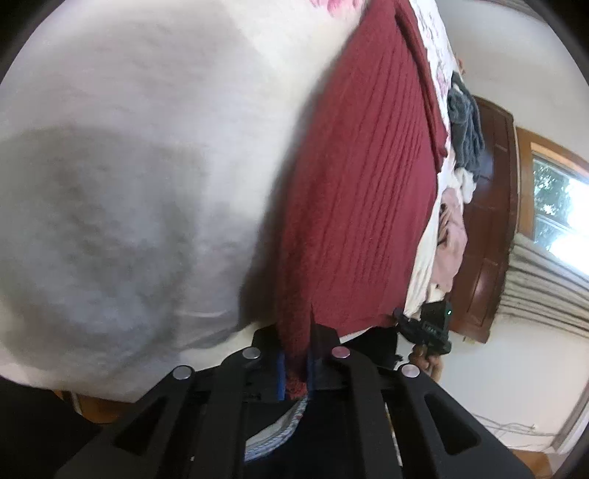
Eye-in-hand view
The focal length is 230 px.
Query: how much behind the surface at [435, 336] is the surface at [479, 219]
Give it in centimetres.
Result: The surface at [479, 219] sits deeper in the scene than the surface at [435, 336], by 66.0 cm.
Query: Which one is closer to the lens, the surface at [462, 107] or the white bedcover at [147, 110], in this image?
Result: Of the surface at [462, 107] and the white bedcover at [147, 110], the camera is closer to the white bedcover at [147, 110].
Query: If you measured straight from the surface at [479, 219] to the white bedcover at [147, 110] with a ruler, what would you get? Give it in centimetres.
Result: Measured point to point, the surface at [479, 219] and the white bedcover at [147, 110] are 155.1 cm apart.
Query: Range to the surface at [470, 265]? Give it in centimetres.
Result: The z-distance from the camera to the surface at [470, 265] is 104.8 cm.
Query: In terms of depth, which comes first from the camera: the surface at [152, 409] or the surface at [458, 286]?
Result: For the surface at [152, 409] versus the surface at [458, 286], closer to the camera is the surface at [152, 409].
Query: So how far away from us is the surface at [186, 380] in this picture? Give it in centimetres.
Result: The surface at [186, 380] is at a depth of 5.9 cm.
